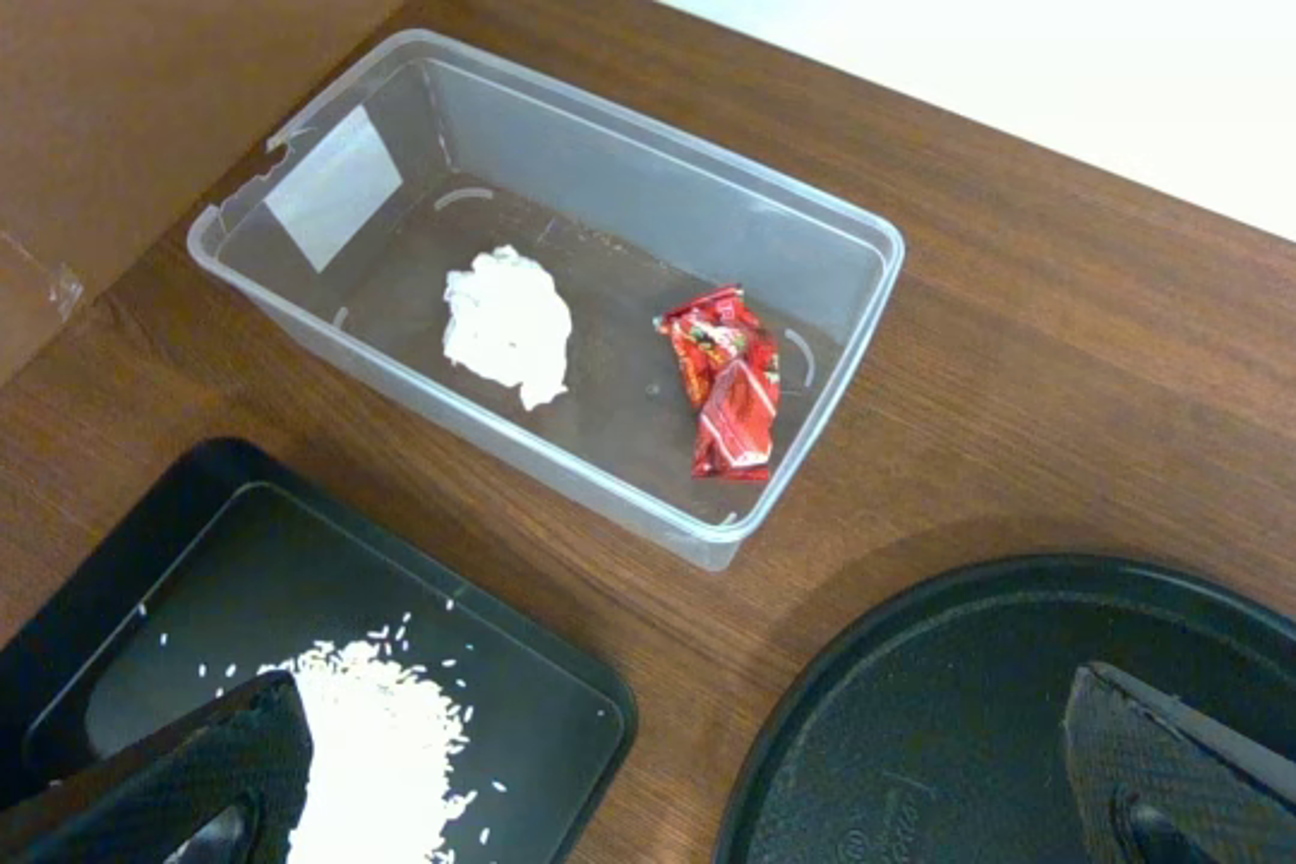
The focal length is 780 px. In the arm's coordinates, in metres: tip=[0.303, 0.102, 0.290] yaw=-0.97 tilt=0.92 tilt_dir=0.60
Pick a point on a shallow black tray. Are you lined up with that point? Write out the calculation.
Shallow black tray: pixel (241, 572)
Where the gripper would land if lowered vertically: (692, 789)
Gap right in the picture ≈ -0.234 m
Gap up in the picture ≈ 0.101 m
Picture right, in the arm's axes = (cos(yaw), sin(yaw)) = (cos(-0.97), sin(-0.97)) = (0.565, -0.825)
Picture up, in the arm's axes = (-sin(yaw), cos(yaw)) = (0.825, 0.565)
Move = gap right × picture right + gap up × picture up = -0.234 × (0.565, -0.825) + 0.101 × (0.825, 0.565) = (-0.049, 0.250) m
New position = tip + move = (0.303, 0.102) + (-0.049, 0.250) = (0.254, 0.352) m
Distance to move = √((-0.049)² + 0.250²) = 0.255 m
Lined up (within 0.02 m)? 0.255 ≥ 0.02, so no
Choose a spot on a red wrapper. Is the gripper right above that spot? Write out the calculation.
Red wrapper: pixel (721, 339)
Where the gripper would land if lowered vertically: (692, 789)
Gap right in the picture ≈ 0.014 m
Gap up in the picture ≈ 0.224 m
Picture right, in the arm's axes = (cos(yaw), sin(yaw)) = (cos(-0.97), sin(-0.97)) = (0.565, -0.825)
Picture up, in the arm's axes = (-sin(yaw), cos(yaw)) = (0.825, 0.565)
Move = gap right × picture right + gap up × picture up = 0.014 × (0.565, -0.825) + 0.224 × (0.825, 0.565) = (0.193, 0.115) m
New position = tip + move = (0.303, 0.102) + (0.193, 0.115) = (0.496, 0.217) m
Distance to move = √(0.193² + 0.115²) = 0.225 m
Lined up (within 0.02 m)? 0.225 ≥ 0.02, so no
